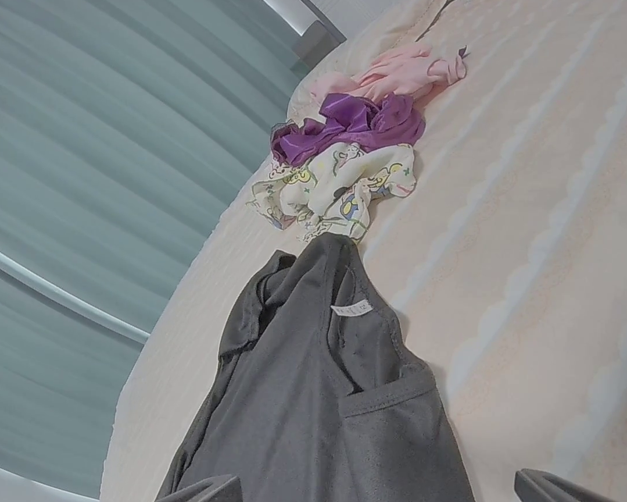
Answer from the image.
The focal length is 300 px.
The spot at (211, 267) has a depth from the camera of 86.8 centimetres.
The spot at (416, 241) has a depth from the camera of 25.2 centimetres.
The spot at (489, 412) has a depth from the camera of 12.1 centimetres.
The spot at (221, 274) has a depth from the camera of 72.1 centimetres.
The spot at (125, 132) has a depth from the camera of 137.6 centimetres.
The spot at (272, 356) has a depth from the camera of 30.1 centimetres.
